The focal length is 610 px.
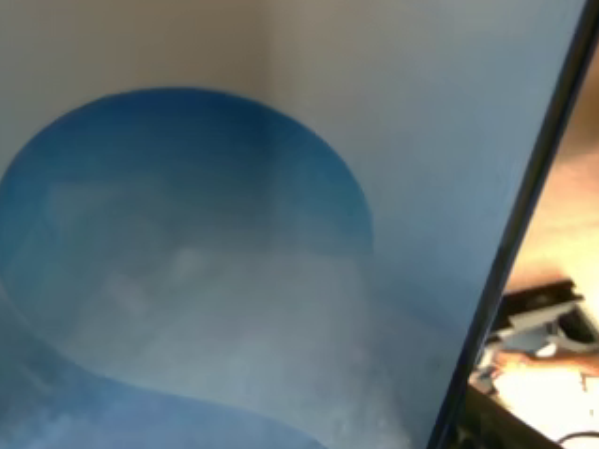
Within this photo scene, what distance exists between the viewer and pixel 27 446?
0.291ft

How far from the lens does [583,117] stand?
302mm

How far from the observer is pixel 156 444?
9.3 cm

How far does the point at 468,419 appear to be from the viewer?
9.4cm

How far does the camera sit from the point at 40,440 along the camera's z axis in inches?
3.49

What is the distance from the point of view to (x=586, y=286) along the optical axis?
66.3cm

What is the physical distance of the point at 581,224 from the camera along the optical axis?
17.84 inches

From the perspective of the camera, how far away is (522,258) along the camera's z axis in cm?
47.9
